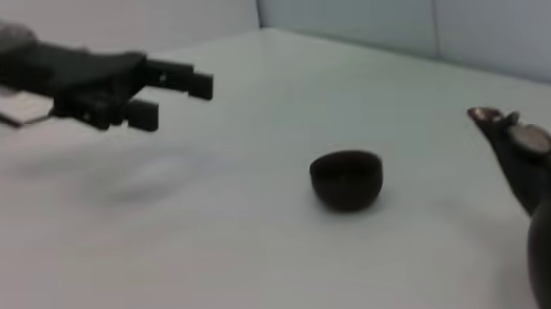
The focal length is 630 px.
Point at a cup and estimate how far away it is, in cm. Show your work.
Position in the image: (345, 178)
Opposite edges: (311, 184), (381, 178)
Span in pixels = √((381 - 311)² + (184 - 178)²) = 70 px
Physical span ≈ 4.8 cm
Depth = focal length · physical span / span in pixels = 630 · 4.8 / 70 = 43.2 cm
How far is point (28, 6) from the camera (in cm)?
83.3
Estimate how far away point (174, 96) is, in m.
0.747
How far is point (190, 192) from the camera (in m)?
0.495
